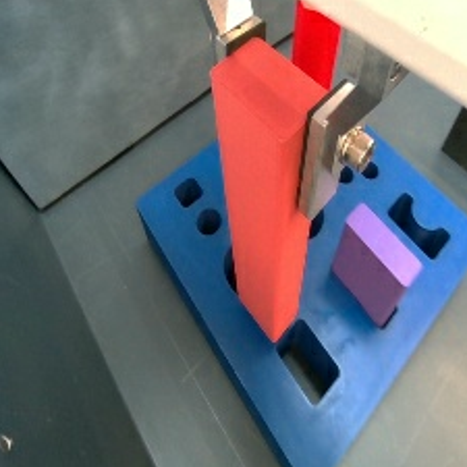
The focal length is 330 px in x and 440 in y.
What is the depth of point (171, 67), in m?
0.41
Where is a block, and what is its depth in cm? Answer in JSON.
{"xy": [370, 262], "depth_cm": 22.7}
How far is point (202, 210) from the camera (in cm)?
29.7
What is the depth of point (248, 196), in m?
0.16
